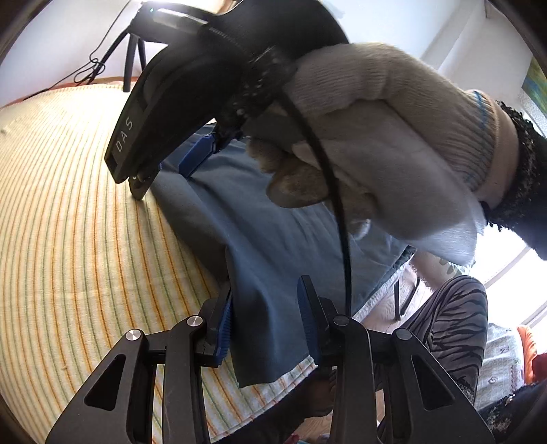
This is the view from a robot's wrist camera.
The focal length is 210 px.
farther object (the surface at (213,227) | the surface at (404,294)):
surface at (404,294)
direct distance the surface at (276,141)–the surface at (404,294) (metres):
1.120
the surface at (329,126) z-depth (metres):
0.068
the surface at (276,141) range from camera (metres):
0.088
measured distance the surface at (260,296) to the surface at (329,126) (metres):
0.108
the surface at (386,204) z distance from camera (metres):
0.076
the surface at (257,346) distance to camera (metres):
0.109
